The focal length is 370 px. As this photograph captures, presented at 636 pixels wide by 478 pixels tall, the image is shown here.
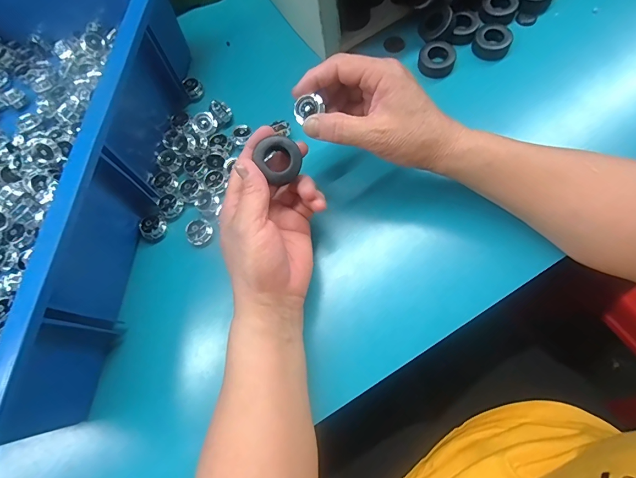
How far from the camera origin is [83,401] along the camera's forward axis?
30.6 cm

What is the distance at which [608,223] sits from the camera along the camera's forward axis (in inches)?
10.33

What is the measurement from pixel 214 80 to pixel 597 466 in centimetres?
50.7

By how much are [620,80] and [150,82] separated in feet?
1.55

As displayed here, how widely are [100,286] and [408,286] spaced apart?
259 millimetres

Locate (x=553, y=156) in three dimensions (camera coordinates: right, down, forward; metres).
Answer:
(0.176, -0.061, 0.275)

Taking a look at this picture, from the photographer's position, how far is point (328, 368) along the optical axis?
302 millimetres

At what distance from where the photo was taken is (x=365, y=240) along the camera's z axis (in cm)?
33.8

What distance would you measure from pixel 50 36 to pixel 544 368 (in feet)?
2.55

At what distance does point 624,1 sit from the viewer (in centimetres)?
40.4

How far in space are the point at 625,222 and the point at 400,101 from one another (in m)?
0.18

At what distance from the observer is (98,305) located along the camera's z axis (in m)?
0.30

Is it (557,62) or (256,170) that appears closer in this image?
(256,170)

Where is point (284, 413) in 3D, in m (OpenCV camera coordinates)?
(-0.022, 0.118, 0.248)

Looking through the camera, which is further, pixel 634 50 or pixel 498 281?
pixel 634 50

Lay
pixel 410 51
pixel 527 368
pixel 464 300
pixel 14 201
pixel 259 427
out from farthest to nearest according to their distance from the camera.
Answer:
pixel 527 368
pixel 410 51
pixel 14 201
pixel 464 300
pixel 259 427

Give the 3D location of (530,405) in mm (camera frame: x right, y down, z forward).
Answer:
(237, 185, 411)

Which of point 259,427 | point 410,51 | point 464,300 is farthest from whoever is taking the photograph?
point 410,51

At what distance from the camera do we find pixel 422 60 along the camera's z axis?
1.277 ft

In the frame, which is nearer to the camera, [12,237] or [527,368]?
[12,237]

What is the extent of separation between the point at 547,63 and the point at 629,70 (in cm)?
7.6

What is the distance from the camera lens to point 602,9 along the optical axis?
39.9 centimetres

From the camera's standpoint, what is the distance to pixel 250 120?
0.45 m
